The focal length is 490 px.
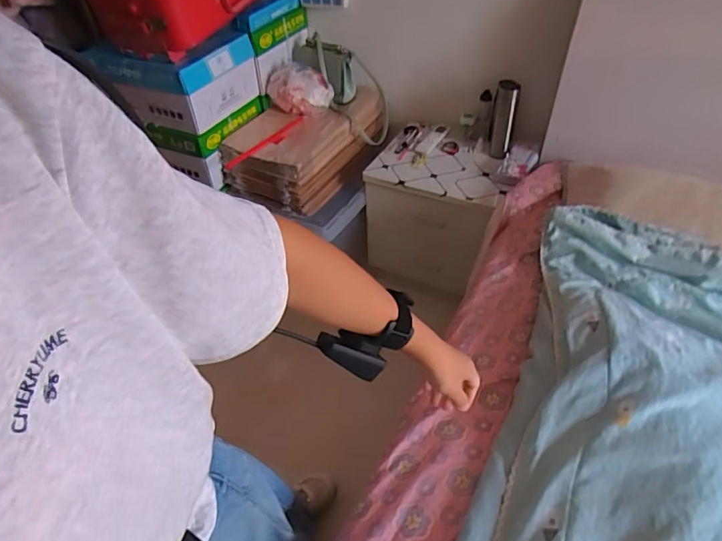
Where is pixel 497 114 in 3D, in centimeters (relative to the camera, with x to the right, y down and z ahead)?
(41.4, -47.8, 152.1)

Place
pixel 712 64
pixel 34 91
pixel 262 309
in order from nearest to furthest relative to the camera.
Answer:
pixel 34 91, pixel 262 309, pixel 712 64

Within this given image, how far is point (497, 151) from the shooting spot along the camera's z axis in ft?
5.181

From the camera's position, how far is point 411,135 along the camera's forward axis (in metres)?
1.670

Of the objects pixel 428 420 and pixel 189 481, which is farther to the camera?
pixel 428 420

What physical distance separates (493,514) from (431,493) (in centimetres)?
10.1

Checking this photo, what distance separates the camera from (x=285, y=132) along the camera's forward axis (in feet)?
5.173

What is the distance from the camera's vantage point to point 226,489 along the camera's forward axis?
22.44 inches

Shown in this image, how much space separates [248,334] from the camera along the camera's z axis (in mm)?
313

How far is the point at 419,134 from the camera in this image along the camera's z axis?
5.485 feet

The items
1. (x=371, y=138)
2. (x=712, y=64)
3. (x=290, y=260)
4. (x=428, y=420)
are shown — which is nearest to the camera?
(x=290, y=260)

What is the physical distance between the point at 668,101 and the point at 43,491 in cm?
156.0

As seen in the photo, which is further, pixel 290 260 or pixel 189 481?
pixel 290 260

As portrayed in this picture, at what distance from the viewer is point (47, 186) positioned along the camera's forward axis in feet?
0.586

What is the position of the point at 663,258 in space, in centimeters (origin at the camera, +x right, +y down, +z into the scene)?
(64.0, -2.5, 107.6)

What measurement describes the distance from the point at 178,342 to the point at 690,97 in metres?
1.477

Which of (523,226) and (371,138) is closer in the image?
(523,226)

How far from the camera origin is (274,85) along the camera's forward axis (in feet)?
5.381

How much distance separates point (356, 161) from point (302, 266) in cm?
138.0

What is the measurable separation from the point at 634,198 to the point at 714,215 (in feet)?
0.525

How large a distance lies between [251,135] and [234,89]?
0.639 feet

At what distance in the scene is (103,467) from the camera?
8.53 inches

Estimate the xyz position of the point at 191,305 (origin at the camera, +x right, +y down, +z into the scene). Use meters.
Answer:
(-0.091, 0.019, 0.255)
